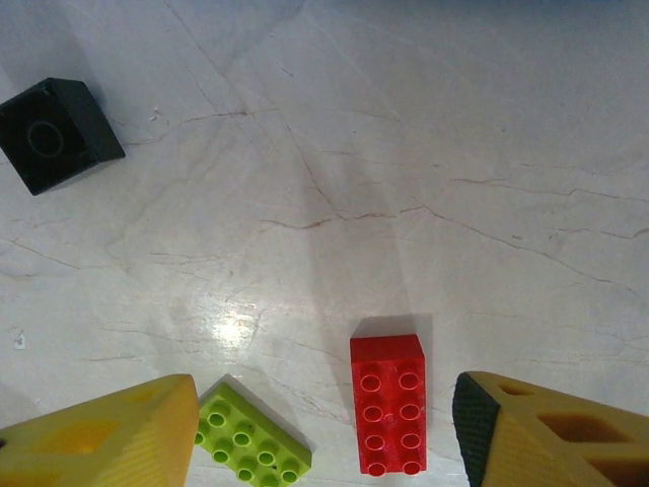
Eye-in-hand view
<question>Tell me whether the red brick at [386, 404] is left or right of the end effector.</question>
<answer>right</answer>
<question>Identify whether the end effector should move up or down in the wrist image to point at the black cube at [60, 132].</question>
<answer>up</answer>
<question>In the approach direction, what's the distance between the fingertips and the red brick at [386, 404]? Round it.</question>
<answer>approx. 6 cm</answer>
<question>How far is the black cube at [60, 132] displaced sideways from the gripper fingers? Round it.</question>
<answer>left: 9 cm</answer>
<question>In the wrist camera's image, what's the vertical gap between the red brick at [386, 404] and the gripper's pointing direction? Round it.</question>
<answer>down: 7 cm</answer>
